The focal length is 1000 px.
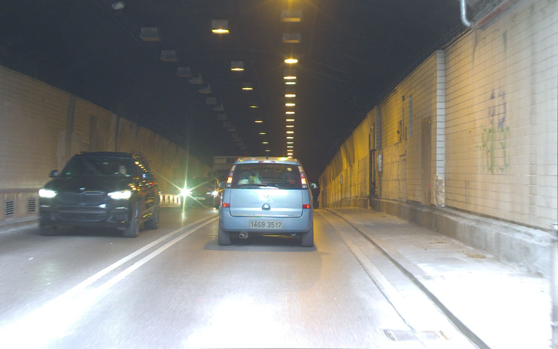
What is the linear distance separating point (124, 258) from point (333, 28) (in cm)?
1207

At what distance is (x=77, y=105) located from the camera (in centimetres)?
3094

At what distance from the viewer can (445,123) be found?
20.1 meters

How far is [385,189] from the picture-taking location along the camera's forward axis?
3402 cm

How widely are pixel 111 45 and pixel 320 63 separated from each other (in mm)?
7847

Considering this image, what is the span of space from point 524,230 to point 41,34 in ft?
46.3

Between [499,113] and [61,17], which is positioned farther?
[61,17]

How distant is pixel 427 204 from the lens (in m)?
23.1

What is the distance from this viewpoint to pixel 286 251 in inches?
666

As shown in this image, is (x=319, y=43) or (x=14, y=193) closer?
(x=14, y=193)

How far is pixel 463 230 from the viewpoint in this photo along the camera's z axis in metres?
17.2

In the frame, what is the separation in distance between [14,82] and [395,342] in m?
17.6

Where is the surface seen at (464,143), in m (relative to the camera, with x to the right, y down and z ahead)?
(3.50, -0.52, 18.60)

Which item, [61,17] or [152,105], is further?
[152,105]

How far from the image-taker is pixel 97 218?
19.1 m

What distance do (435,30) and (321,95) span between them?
2341 cm

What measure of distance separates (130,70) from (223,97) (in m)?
14.7

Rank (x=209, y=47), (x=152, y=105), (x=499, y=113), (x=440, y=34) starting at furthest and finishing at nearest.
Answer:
(x=152, y=105) → (x=209, y=47) → (x=440, y=34) → (x=499, y=113)

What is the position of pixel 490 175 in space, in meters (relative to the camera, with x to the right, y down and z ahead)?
(3.50, 0.08, 16.33)

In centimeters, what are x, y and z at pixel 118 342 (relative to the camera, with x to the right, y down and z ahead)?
(-130, 139, 816)

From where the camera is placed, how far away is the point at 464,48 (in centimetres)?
1863

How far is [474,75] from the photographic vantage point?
1781 centimetres

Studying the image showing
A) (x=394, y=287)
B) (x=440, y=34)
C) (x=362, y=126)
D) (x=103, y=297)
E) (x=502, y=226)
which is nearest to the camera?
(x=103, y=297)
